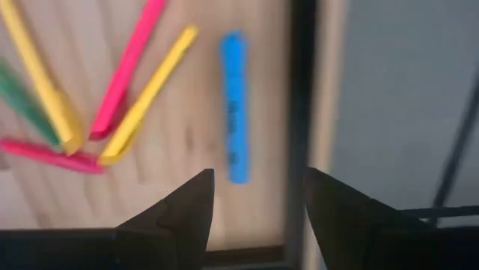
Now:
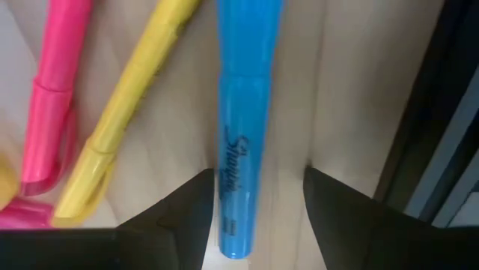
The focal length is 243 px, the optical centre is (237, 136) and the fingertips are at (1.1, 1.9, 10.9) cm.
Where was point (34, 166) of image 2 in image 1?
[100, 122]
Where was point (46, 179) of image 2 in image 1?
[104, 131]
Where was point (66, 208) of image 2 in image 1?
[111, 150]
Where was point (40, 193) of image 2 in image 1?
[97, 140]
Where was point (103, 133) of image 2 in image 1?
[142, 101]
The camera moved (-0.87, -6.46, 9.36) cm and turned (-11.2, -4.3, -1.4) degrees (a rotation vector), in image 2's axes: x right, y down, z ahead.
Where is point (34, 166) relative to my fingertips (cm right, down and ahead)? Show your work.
In image 1: (100, 122)
Lens distortion: small
Without the rotation = (100, 122) rotated by (11.2, 4.3, 1.4) degrees = (120, 72)
Shift in y = 72 - 166 = -94 px
Pixels from centre = 72 - 136 = -64 px
Depth = (focal length * move down - pixels from centre * move ahead) / shift = (243 * (-6.46) - (-64) * 9.36) / (-94) = (-1569.78 - (-599.04)) / (-94) = -970.74 / (-94) = 10.3 cm
Right of the camera = (x - centre x) * depth / focal length = (34 - 237) * 10.3 / 243 = -8.6 cm
Down from the camera = (y - centre y) * depth / focal length = (166 - 136) * 10.3 / 243 = 1.3 cm
From the fingertips = (right, down, depth) - fingertips = (-8.6, 1.3, 10.3) - (1.1, 1.9, 10.9) = (-9.7, -0.6, -0.6) cm
Would closing now pinch that exact spot? no
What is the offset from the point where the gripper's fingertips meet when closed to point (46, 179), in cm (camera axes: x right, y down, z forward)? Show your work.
In image 1: (104, 131)
Lens distortion: small
Without the rotation = (104, 131) rotated by (11.2, 4.3, 1.4) degrees = (125, 81)
Shift in y = 81 - 179 = -98 px
Pixels from centre = 81 - 136 = -55 px
Depth = (focal length * move down - pixels from centre * move ahead) / shift = (243 * (-6.46) - (-55) * 9.36) / (-98) = (-1569.78 - (-514.8)) / (-98) = -1054.98 / (-98) = 10.8 cm
Right of the camera = (x - centre x) * depth / focal length = (46 - 237) * 10.8 / 243 = -8.5 cm
Down from the camera = (y - centre y) * depth / focal length = (179 - 136) * 10.8 / 243 = 1.9 cm
From the fingertips = (right, down, depth) - fingertips = (-8.5, 1.9, 10.8) - (1.1, 1.9, 10.9) = (-9.6, 0.0, -0.1) cm
Would closing now pinch that exact spot? no
